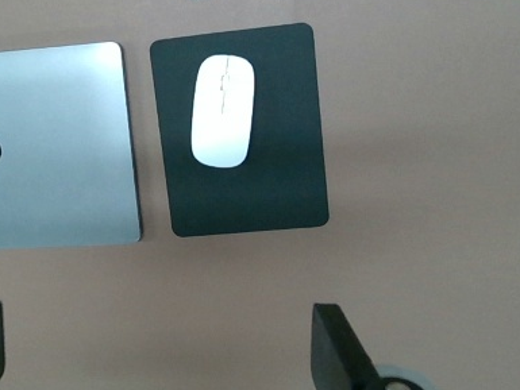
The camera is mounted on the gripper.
Counting only the direction the gripper points, the mouse is ahead of the jaw tips by 35.0 cm.
The end effector points straight at the mouse after shifting 3.9 cm right and 3.4 cm up.
